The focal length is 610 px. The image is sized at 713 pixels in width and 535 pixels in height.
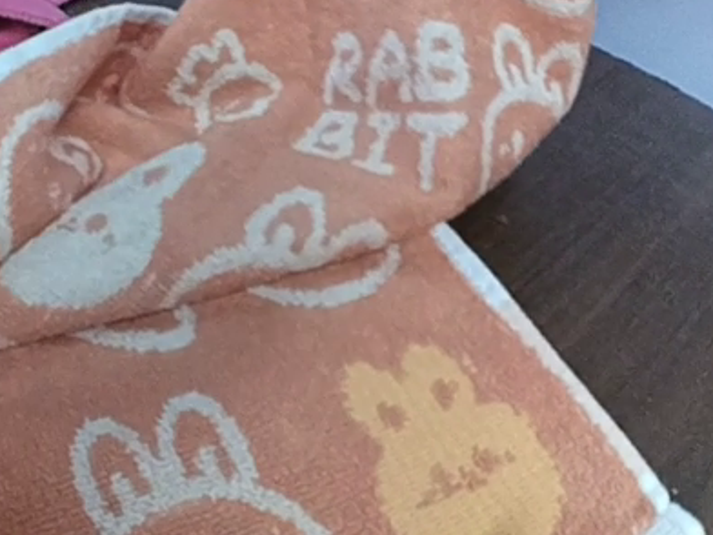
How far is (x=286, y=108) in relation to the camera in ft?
0.589

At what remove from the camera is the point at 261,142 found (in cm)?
17.2

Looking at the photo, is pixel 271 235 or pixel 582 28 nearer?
pixel 271 235

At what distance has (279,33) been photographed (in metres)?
0.176

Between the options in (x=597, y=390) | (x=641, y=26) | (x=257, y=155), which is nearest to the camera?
(x=597, y=390)

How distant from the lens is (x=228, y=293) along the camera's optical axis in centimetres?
15.5

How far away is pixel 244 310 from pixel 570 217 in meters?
0.115

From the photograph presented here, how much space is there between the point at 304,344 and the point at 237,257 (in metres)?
0.028

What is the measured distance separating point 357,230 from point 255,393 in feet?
0.173

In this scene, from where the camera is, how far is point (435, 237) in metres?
0.179

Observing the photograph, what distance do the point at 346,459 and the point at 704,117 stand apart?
278 millimetres

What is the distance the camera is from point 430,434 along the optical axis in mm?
132

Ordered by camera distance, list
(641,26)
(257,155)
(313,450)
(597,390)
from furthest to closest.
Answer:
(641,26) → (257,155) → (597,390) → (313,450)

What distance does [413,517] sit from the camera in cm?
11.7

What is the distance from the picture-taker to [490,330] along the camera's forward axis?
0.514 ft

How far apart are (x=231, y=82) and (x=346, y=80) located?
0.035 m

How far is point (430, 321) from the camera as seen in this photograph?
156 mm

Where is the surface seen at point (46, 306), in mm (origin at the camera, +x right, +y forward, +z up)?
(-73, 131, -9)

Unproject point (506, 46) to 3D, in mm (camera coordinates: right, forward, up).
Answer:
(45, 174, 67)

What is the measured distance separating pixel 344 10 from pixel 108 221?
0.092m

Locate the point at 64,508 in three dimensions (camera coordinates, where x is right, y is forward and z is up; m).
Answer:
(-0.059, 0.108, -0.049)

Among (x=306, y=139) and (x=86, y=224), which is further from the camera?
(x=306, y=139)

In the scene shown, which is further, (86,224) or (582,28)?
(582,28)
